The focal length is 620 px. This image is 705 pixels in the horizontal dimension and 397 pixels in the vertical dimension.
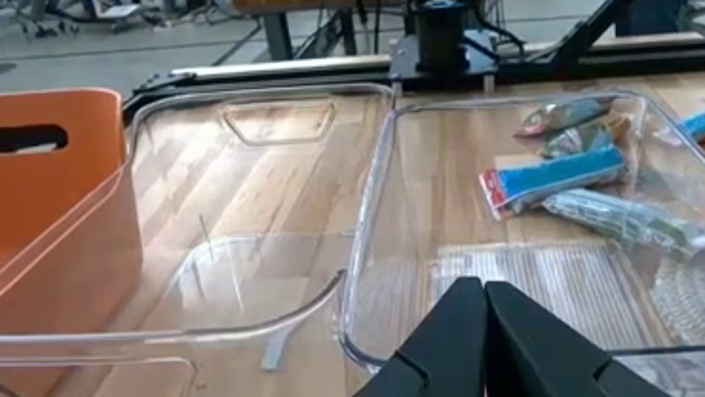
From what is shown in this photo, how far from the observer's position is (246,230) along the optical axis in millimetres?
483

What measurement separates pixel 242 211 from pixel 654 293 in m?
0.318

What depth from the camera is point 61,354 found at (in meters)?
0.341

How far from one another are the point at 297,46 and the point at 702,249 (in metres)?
1.265

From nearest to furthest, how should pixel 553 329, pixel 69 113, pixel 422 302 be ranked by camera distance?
pixel 553 329, pixel 422 302, pixel 69 113

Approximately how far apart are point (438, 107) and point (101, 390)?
1.388 feet

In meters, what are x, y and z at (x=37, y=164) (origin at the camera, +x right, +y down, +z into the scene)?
(-0.216, -0.024, 0.459)

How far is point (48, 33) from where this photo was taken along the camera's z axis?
3608 millimetres

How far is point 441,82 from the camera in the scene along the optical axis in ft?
2.333

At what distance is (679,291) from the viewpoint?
12.79 inches

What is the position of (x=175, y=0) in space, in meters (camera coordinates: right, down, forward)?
(-0.887, -1.011, 3.304)

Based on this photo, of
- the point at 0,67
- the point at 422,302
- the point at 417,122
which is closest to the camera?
the point at 422,302

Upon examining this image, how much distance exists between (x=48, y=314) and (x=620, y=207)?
1.119 feet

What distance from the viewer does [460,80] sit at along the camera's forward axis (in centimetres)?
70.7

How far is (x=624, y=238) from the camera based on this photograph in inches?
14.80

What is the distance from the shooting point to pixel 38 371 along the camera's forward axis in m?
0.341

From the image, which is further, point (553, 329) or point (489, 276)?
point (489, 276)

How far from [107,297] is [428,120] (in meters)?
0.359

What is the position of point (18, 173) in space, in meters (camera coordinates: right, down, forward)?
(-0.231, -0.017, 0.465)

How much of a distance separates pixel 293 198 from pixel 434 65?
0.284 m

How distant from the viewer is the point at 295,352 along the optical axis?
13.68 inches

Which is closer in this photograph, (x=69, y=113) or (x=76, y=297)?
(x=76, y=297)
